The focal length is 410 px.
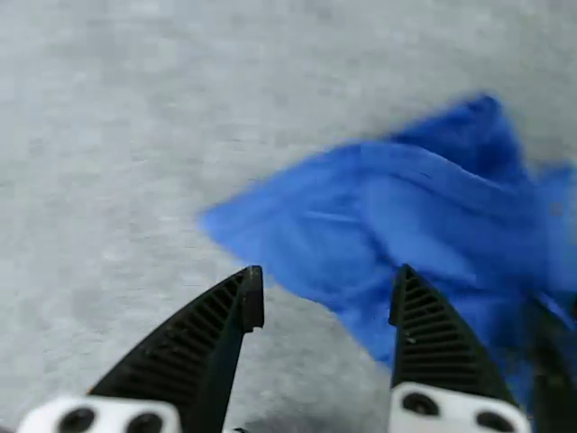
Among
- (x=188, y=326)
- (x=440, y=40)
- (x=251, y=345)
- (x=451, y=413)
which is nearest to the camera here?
(x=451, y=413)

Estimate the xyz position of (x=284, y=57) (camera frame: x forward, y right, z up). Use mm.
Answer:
(198, 3, 75)

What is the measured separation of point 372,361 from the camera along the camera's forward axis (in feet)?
0.849

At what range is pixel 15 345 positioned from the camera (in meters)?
0.255

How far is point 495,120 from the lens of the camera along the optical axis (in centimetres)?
20.6

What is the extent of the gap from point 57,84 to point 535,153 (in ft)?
0.801

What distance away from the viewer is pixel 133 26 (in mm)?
194

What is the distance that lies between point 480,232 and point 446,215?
2.1 centimetres

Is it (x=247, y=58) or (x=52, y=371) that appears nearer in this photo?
(x=247, y=58)

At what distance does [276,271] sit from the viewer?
23.7 centimetres

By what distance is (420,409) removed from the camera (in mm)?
74

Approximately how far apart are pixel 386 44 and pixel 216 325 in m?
0.157

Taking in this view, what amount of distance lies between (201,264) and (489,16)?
0.192 meters

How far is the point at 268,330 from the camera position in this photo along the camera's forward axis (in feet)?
0.824

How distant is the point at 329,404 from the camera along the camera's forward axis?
0.269 meters

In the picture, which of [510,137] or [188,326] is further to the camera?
[510,137]

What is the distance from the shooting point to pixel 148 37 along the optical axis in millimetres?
196

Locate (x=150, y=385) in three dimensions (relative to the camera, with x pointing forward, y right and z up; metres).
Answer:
(0.084, -0.026, -0.035)

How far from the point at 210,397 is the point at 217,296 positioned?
34 millimetres

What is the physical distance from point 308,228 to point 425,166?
0.229 feet

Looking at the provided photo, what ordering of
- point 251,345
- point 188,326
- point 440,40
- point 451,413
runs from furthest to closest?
point 251,345, point 440,40, point 188,326, point 451,413

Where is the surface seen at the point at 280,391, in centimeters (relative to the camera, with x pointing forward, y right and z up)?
(26.5, 0.2, -11.6)

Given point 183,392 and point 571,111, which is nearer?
point 183,392
